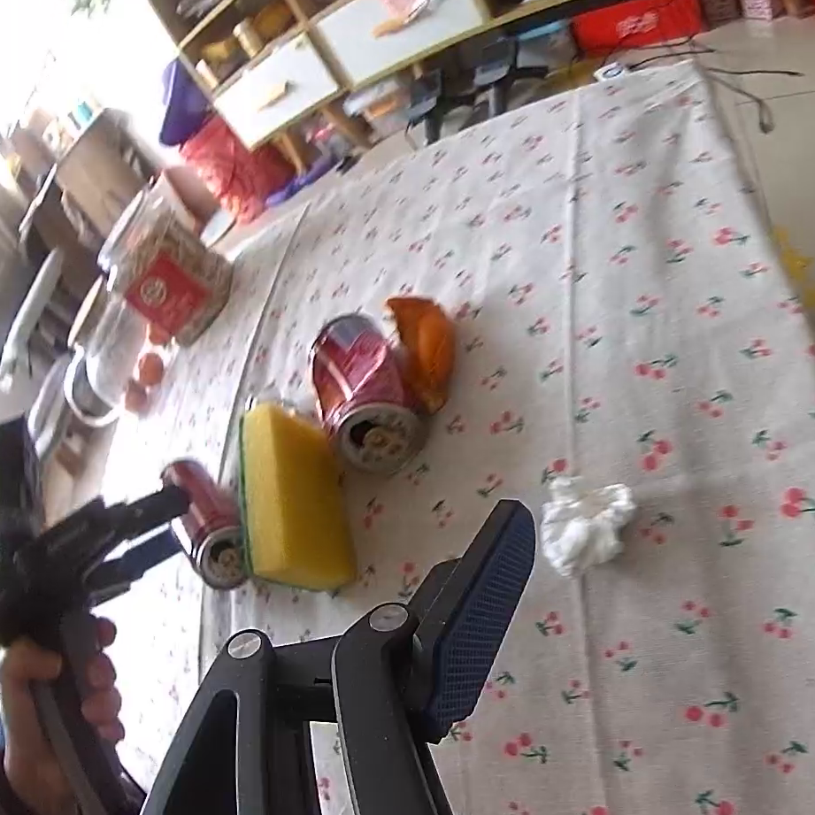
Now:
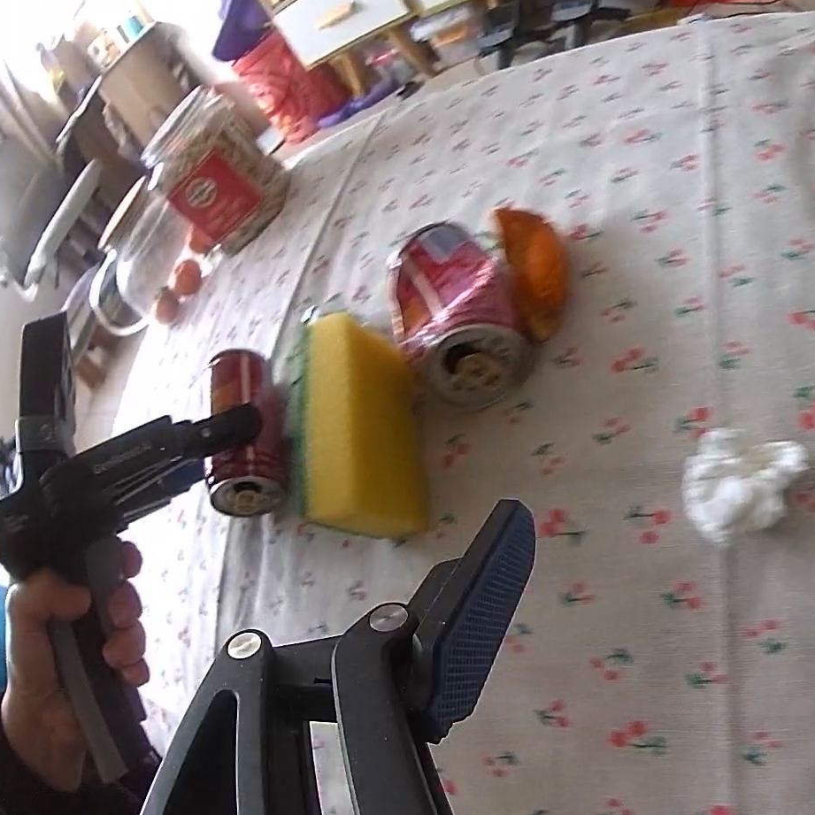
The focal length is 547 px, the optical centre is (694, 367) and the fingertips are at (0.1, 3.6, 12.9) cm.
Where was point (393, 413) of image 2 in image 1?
[318, 483]
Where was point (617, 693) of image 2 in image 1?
[506, 709]
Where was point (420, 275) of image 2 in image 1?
[331, 363]
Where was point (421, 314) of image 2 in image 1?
[336, 397]
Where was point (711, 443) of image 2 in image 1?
[557, 491]
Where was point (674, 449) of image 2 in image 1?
[538, 497]
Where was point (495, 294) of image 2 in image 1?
[389, 376]
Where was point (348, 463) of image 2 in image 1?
[280, 527]
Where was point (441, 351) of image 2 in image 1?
[346, 429]
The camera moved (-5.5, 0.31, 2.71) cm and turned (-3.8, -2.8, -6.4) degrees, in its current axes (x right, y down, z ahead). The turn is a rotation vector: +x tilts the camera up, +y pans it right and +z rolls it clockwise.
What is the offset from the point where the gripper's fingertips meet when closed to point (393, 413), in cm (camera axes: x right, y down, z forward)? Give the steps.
Same point in image 1: (318, 483)
Lens distortion: too large to triangulate
Depth ~ 21.0 cm
Right of the camera ~ -13.0 cm
Down from the camera ~ 2.0 cm
From the fingertips = (right, down, depth) - fingertips = (-13.0, 2.0, 21.0) - (0.1, 3.6, 12.9) = (-13.1, -1.6, 8.1) cm
Would closing now pinch that exact spot? no
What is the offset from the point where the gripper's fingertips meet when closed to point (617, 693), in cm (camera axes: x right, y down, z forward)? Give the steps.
Same point in image 1: (506, 709)
Lens distortion: too large to triangulate
Depth ~ 16.9 cm
Right of the camera ~ -2.7 cm
Down from the camera ~ 11.6 cm
From the fingertips = (right, down, depth) - fingertips = (-2.7, 11.6, 16.9) - (0.1, 3.6, 12.9) = (-2.8, 8.0, 4.0) cm
Would closing now pinch that exact spot? no
